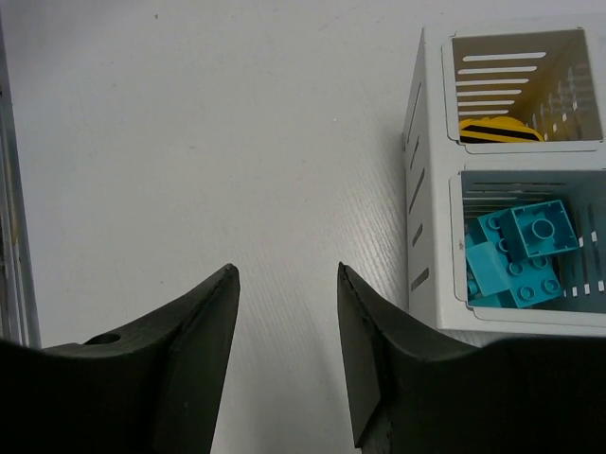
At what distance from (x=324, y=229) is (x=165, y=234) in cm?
16.0

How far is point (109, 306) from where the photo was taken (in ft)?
1.18

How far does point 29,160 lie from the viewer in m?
0.43

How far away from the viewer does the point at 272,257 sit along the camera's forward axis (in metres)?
0.35

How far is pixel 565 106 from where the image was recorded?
232mm

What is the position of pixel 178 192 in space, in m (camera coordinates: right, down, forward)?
(-0.129, -0.041, 0.382)

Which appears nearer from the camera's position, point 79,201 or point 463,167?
point 463,167

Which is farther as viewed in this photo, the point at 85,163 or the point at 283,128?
the point at 85,163

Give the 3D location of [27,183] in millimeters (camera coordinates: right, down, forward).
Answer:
(-315, -57, 419)

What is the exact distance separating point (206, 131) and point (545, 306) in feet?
1.13

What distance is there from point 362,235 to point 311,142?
0.11 metres

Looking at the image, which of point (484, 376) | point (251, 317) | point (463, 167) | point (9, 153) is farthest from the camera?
point (9, 153)

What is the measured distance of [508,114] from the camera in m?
0.30

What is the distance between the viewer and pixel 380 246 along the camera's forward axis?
332mm

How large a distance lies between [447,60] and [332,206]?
161 millimetres

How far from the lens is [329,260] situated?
13.24 inches

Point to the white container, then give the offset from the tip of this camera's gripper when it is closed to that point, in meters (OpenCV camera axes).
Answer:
(431, 181), offset (0.078, -0.045, 0.058)

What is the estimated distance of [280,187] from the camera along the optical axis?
14.33 inches
